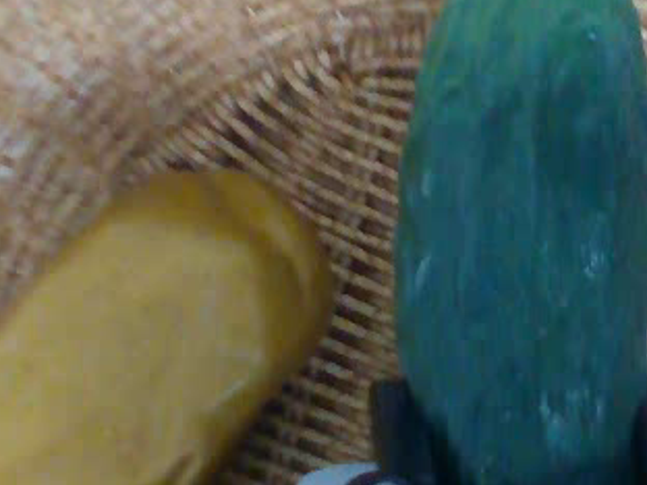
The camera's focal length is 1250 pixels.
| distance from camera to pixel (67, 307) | 10 inches |
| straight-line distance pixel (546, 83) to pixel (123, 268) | 4 inches |
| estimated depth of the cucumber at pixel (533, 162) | 6 inches |
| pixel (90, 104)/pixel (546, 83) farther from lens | pixel (90, 104) |
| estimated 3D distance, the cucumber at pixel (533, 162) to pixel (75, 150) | 6 inches |
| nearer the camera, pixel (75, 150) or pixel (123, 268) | pixel (123, 268) |
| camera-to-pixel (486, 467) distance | 7 inches |
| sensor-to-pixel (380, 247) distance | 11 inches |
